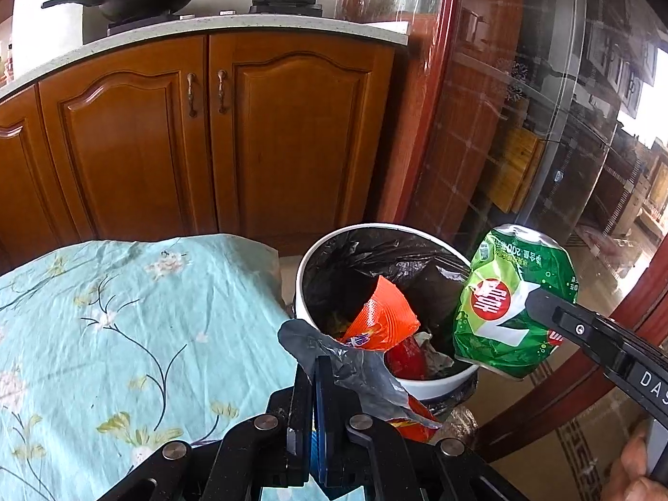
Before I do anything, I need to know how wide the orange packet located at <386, 320> is.
a: 0.047 meters
b: 0.012 meters
c: 0.023 meters
Answer:
c
At what distance from the camera does the squashed green soda can appear?
a: 0.380 meters
b: 0.136 meters
c: 0.228 meters
Answer:
b
